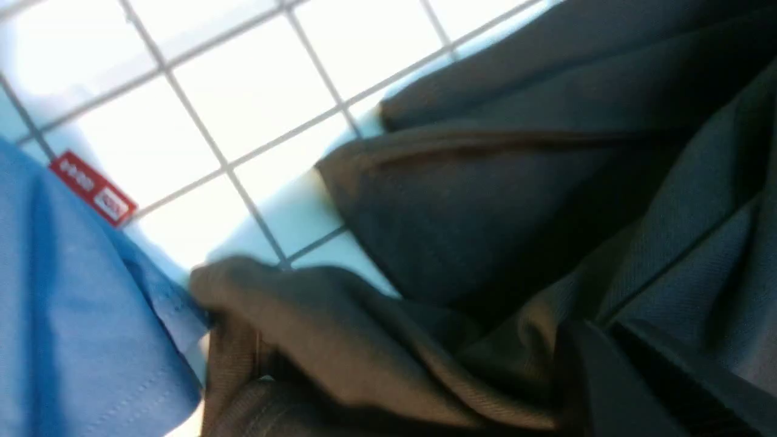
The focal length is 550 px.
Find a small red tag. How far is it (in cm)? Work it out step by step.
Pixel: (94, 187)
Edge pixels: (56, 156), (129, 219)
Apparent size = √((129 − 56)² + (219 − 156)²) = 96 px
Real size ≈ 3.0 cm
Depth = focal length × real size ÷ apparent size = 550 × 3.0 ÷ 96 = 17.2 cm
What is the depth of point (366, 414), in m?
0.150
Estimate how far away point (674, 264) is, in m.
0.124
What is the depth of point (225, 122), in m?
0.189
